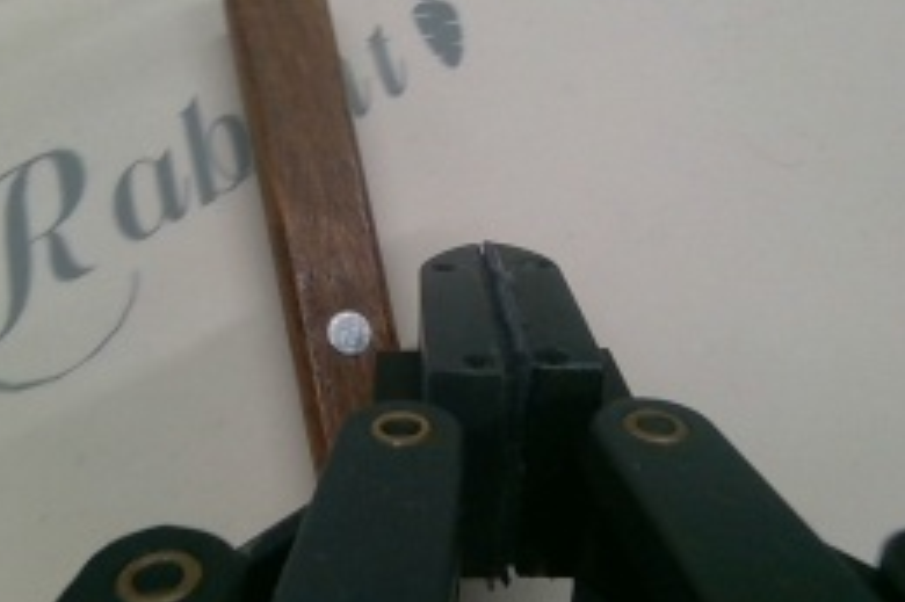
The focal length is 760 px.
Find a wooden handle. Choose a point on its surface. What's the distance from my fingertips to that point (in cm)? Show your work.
Where the fingertips would meet: at (472, 342), depth ≈ 11.2 cm
Wooden handle: at (308, 168), depth ≈ 11.2 cm
Forward = object depth − fingertip depth = 11.2 − 11.2 = 0.0 cm
Right of the fingertips ≈ -2.4 cm
Down from the fingertips ≈ -2.6 cm
Straight-line distance = √(forward² + right² + down²) = √(0.0² + (-2.4)² + (-2.6)²) = 3.5 cm
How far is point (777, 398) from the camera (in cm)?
12.3
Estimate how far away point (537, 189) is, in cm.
12.9
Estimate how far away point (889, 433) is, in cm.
12.5
